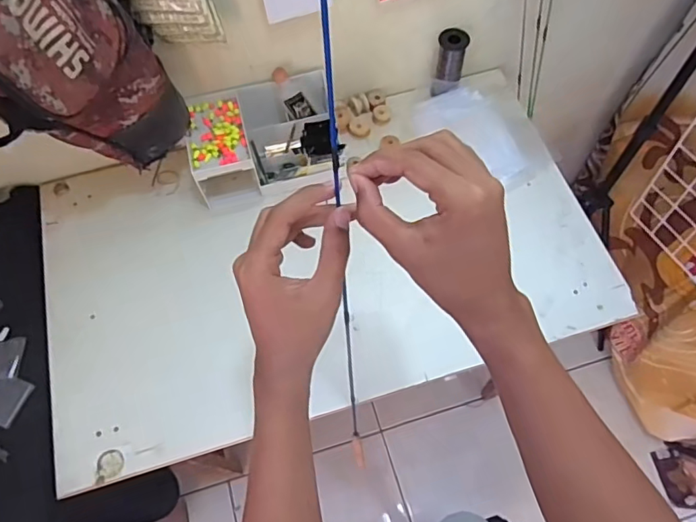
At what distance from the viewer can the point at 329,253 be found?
1.192 ft

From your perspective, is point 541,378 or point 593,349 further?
point 593,349

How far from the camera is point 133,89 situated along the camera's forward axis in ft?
2.20

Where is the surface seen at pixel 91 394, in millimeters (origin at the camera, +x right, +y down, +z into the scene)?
(-348, 182, 730)

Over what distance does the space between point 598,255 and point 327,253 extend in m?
0.58

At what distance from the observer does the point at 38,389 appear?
0.73m

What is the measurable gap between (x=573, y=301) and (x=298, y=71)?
534mm

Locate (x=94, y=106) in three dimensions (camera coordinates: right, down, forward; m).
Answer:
(-0.306, -0.187, 0.649)

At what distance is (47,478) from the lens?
677 mm

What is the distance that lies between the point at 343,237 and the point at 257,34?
0.50 meters

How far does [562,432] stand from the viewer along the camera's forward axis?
13.34 inches

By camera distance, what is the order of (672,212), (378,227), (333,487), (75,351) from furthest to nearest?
(333,487), (672,212), (75,351), (378,227)

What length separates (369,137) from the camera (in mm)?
909

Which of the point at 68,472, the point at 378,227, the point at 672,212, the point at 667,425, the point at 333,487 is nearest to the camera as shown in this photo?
the point at 378,227

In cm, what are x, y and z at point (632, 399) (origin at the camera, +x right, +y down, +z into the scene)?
(69.6, 33.9, 131.4)

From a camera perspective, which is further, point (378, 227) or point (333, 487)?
point (333, 487)

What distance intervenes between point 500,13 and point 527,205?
1.052 ft

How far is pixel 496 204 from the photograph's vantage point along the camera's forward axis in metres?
0.32

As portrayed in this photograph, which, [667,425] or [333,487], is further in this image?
[333,487]

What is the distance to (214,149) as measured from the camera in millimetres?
801

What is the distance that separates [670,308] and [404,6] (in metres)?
0.87

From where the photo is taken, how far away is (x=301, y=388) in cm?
37.9

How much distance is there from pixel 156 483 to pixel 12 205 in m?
0.56
